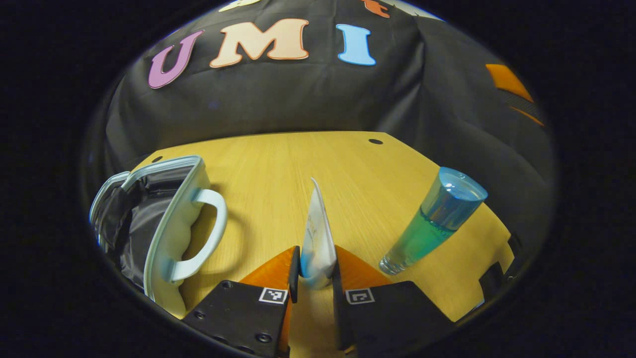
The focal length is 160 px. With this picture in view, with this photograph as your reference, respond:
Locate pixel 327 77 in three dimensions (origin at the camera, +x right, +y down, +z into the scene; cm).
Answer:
(3.5, -43.0, 45.9)

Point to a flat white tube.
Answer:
(318, 233)

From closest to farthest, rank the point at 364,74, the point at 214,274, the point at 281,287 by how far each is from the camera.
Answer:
the point at 281,287 → the point at 214,274 → the point at 364,74

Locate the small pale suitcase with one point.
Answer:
(171,233)

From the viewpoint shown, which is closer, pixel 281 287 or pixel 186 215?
pixel 281 287

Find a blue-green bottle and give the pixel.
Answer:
(432, 223)

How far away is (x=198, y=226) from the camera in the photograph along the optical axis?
0.599 feet

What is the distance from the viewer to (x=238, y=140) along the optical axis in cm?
49.2

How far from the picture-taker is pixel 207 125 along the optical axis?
1.514ft

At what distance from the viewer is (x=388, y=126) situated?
2.105 ft

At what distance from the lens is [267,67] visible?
38.3 cm

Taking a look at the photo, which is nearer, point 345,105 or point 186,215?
point 186,215

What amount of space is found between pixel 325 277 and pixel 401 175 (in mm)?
322

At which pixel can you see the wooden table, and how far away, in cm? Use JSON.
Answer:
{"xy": [298, 164], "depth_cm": 35.8}

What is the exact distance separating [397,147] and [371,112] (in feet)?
0.714

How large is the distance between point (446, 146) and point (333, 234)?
80.2cm

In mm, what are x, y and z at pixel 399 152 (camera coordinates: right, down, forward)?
(264, -108, 454)

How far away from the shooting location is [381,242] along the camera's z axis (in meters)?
0.186

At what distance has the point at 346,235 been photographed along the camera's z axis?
7.80 inches

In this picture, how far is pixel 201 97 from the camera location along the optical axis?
37.9 cm

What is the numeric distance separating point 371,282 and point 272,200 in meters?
0.210
